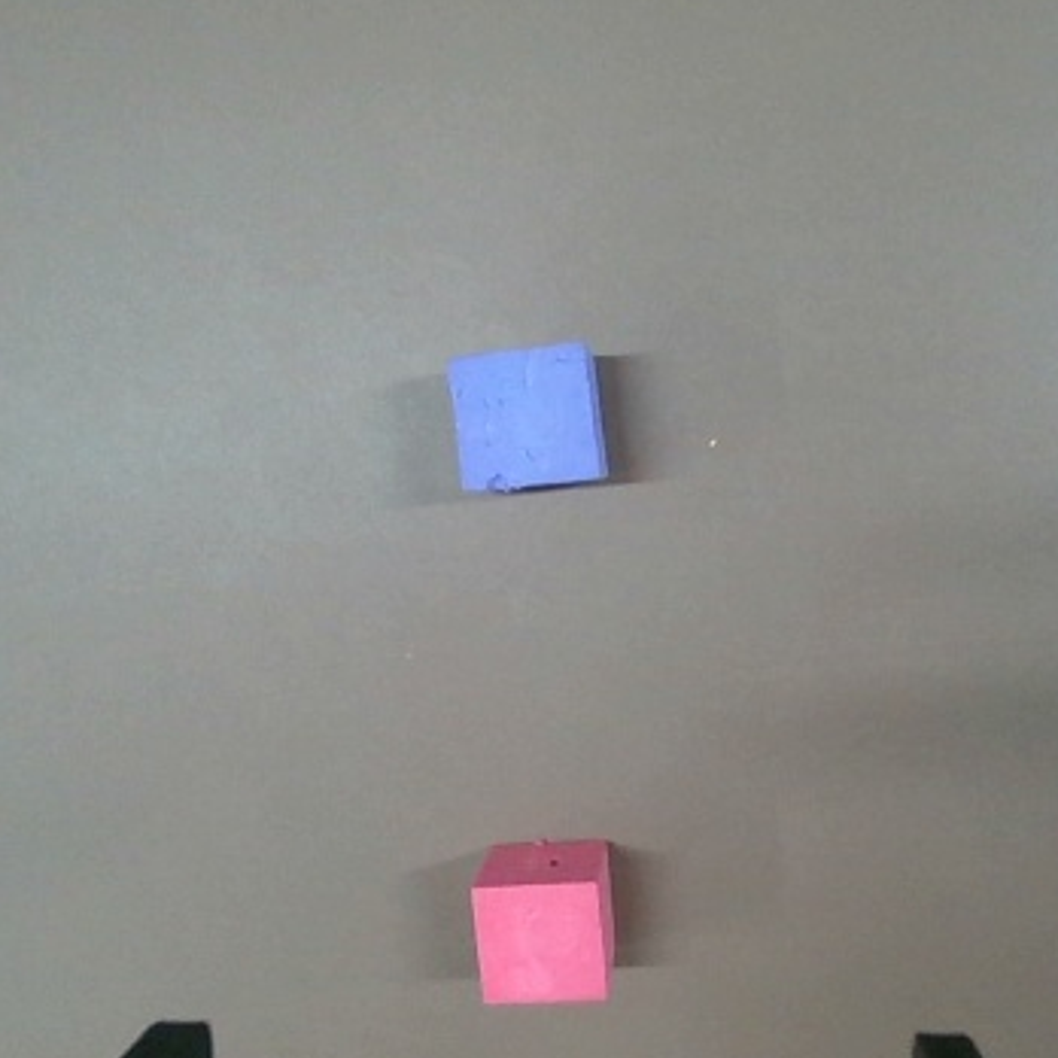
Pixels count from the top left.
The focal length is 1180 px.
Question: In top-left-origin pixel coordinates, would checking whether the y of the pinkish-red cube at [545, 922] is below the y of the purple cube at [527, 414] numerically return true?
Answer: no

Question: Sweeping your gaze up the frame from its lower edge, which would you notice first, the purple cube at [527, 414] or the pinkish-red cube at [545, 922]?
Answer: the pinkish-red cube

